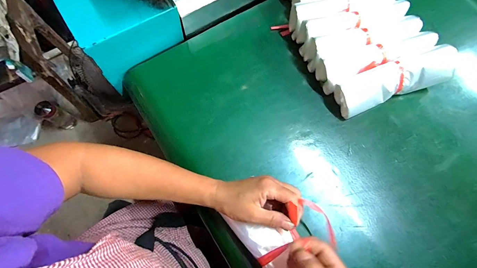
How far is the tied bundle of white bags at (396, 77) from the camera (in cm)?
43.6
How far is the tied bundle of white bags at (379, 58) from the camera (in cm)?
44.5
